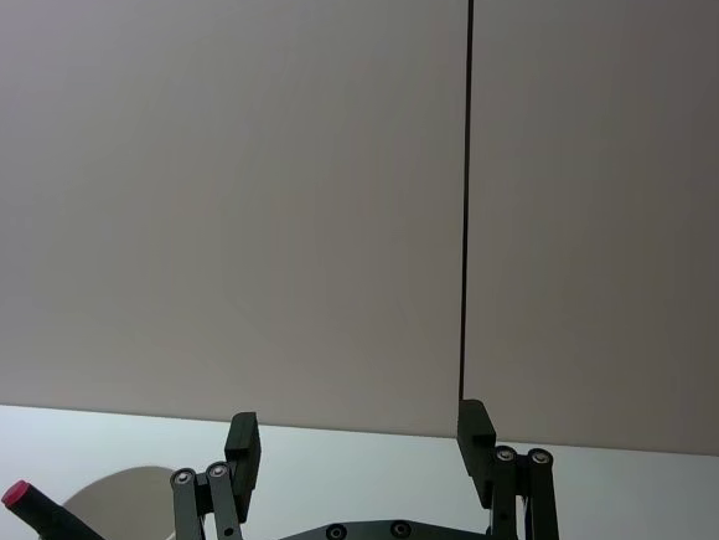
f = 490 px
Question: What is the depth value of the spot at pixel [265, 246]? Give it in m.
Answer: Estimated at 0.491 m.

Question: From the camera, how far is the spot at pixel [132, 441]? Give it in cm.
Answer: Estimated at 54.7 cm.

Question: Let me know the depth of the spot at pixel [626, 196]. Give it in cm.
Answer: Its depth is about 41.1 cm.

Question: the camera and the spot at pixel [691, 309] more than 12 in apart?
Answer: yep

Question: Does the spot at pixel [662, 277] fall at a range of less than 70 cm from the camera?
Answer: yep

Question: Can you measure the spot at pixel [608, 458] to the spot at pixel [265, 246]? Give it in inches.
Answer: That's roughly 15.7 in.

